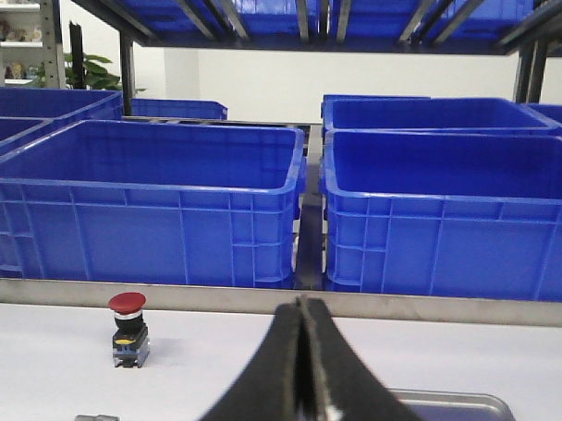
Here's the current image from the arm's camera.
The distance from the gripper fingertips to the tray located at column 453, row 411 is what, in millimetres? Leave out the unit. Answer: 394
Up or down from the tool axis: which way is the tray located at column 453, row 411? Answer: down
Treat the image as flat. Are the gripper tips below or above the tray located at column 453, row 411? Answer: above
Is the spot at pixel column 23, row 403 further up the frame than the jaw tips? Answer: no
